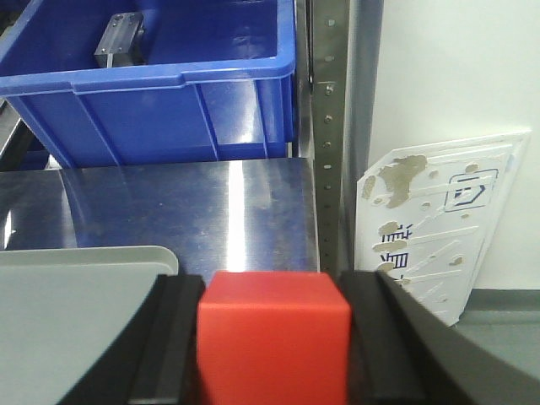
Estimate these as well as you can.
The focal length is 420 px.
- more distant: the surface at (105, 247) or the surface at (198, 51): the surface at (198, 51)
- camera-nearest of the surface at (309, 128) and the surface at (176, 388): the surface at (176, 388)
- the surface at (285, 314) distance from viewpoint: 0.089 m
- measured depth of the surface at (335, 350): 0.092 m
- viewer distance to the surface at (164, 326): 0.089 m
